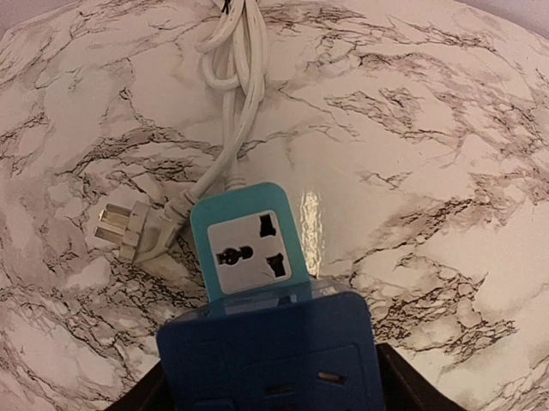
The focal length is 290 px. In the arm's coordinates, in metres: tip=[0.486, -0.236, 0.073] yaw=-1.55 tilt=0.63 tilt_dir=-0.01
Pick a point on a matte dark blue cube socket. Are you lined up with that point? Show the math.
Matte dark blue cube socket: pixel (285, 348)
Going straight down, the gripper lands at: (282, 361)
Error right in the image ~ 0.001 m
Error up in the image ~ 0.013 m
Image right, in the arm's axes = (cos(yaw), sin(yaw)) = (cos(-1.55), sin(-1.55)) = (0.021, -1.000)
Image up, in the arm's axes = (-sin(yaw), cos(yaw)) = (1.000, 0.021)
Move = error right * image right + error up * image up = 0.001 * (0.021, -1.000) + 0.013 * (1.000, 0.021) = (0.013, -0.001) m
New position = tip + move = (0.486, -0.236) + (0.013, -0.001) = (0.499, -0.237) m
Distance to move = sqrt(0.013**2 + (-0.001)**2) = 0.013 m
Lined up (within 0.02 m)? 0.013 < 0.02, so yes
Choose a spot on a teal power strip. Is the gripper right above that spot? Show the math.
Teal power strip: pixel (246, 239)
Going straight down, the gripper lands at: (282, 361)
Error right in the image ~ -0.014 m
Error up in the image ~ 0.047 m
Image right, in the arm's axes = (cos(yaw), sin(yaw)) = (cos(-1.55), sin(-1.55)) = (0.021, -1.000)
Image up, in the arm's axes = (-sin(yaw), cos(yaw)) = (1.000, 0.021)
Move = error right * image right + error up * image up = -0.014 * (0.021, -1.000) + 0.047 * (1.000, 0.021) = (0.047, 0.015) m
New position = tip + move = (0.486, -0.236) + (0.047, 0.015) = (0.533, -0.221) m
Distance to move = sqrt(0.047**2 + 0.015**2) = 0.049 m
Lined up (within 0.02 m)? 0.049 >= 0.02, so no
